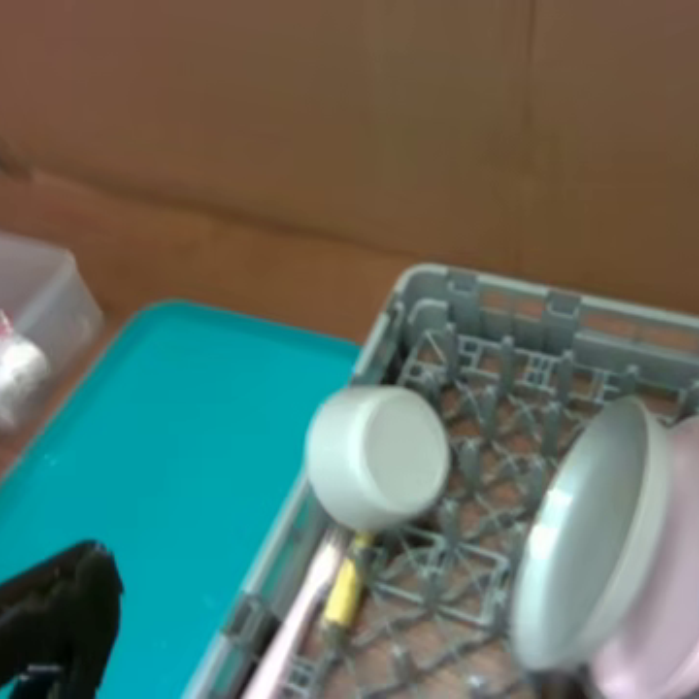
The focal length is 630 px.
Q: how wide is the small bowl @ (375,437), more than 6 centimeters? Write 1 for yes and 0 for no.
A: 1
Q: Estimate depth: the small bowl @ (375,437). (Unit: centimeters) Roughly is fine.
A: around 46 centimeters
